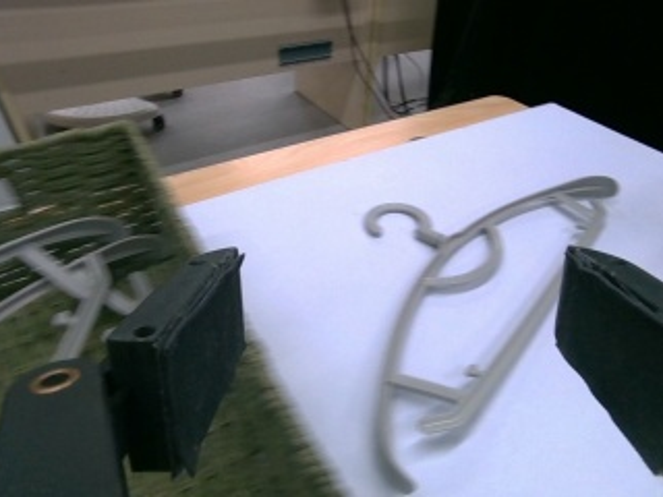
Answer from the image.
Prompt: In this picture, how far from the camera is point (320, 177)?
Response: 19.7 in

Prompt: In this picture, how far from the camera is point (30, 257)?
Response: 11.8 in

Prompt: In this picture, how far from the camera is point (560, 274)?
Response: 15.1 in

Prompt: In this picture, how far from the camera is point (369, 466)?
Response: 10.2 in

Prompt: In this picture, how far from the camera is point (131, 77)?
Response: 52.7 in

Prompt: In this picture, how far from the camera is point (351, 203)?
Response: 18.2 in

